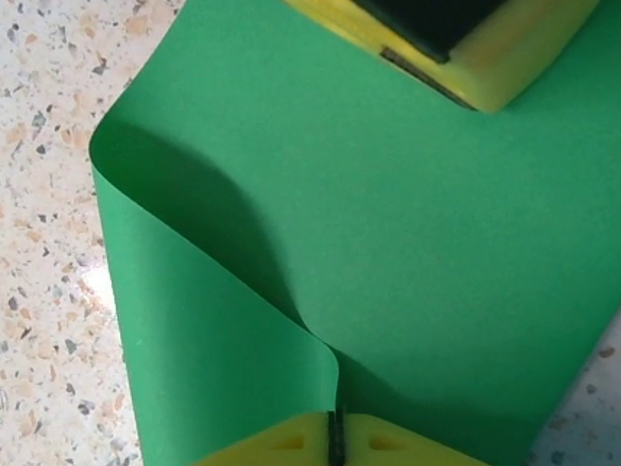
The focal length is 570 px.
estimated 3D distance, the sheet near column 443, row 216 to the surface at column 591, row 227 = 2.3 centimeters
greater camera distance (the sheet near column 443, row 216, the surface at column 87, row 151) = the surface at column 87, row 151
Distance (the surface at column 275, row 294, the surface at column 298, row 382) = 1.6 centimeters
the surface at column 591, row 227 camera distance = 8.8 centimeters
